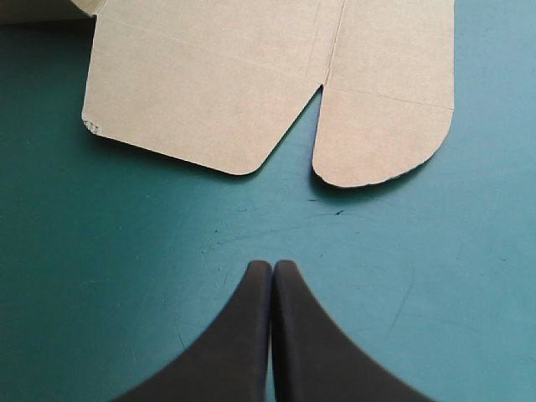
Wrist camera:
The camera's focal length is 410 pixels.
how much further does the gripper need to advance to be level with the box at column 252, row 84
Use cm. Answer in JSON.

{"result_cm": 22.1}

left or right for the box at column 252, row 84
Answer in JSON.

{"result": "left"}

